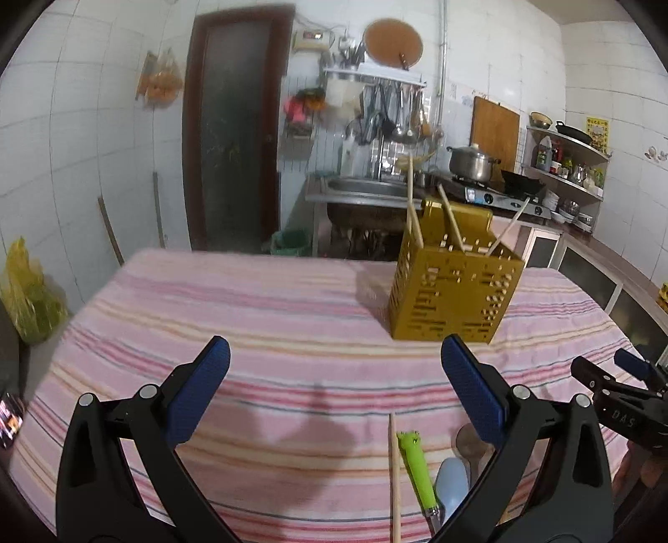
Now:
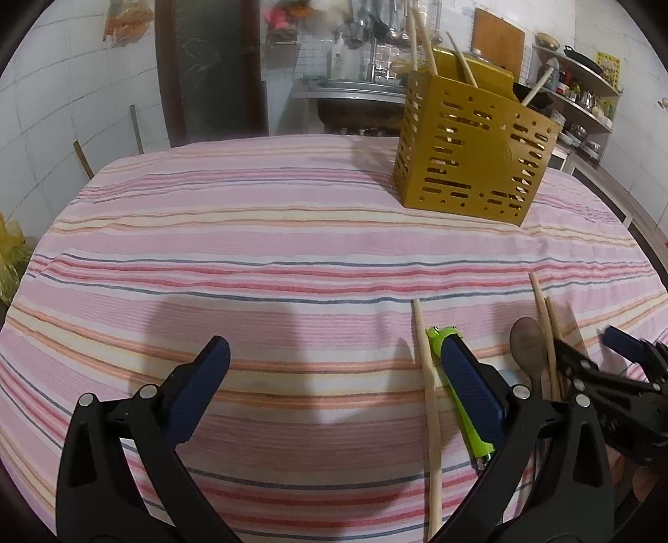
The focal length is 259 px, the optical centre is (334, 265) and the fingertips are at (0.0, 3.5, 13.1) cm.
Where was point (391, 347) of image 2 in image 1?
[373, 443]
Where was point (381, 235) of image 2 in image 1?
[373, 366]
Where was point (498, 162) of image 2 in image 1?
[468, 303]
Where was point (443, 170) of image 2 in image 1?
[424, 313]
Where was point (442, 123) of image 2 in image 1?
[424, 282]
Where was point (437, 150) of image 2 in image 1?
[420, 300]
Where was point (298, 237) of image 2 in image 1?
[314, 366]
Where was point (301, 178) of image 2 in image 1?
[315, 313]
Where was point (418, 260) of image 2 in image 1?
[398, 385]
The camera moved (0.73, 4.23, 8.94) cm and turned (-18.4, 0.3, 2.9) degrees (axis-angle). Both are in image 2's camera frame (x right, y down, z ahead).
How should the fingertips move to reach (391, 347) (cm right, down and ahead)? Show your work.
In image 1: (373, 443)
Lens distortion: too large to triangulate
Depth: about 13.8 cm
Right of the camera: about 3.2 cm
Down from the camera: about 4.6 cm
Offset = (right, down, depth) - fingertips = (3.2, 4.6, 13.8) - (0.0, 3.5, 13.1) = (3.2, 1.1, 0.7) cm
Would the fingertips close on that exact spot? maybe
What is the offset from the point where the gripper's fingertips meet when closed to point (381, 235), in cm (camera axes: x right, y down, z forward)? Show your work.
In image 1: (373, 366)
Lens distortion: too large to triangulate
Depth: about 20.2 cm
Right of the camera = (x - centre x) * depth / focal length = (381 - 334) * 20.2 / 259 = 3.7 cm
Down from the camera = (y - centre y) * depth / focal length = (235 - 265) * 20.2 / 259 = -2.3 cm
Offset = (right, down, depth) - fingertips = (3.7, -2.3, 20.2) - (0.0, 3.5, 13.1) = (3.7, -5.8, 7.1) cm
Would the fingertips close on that exact spot? no
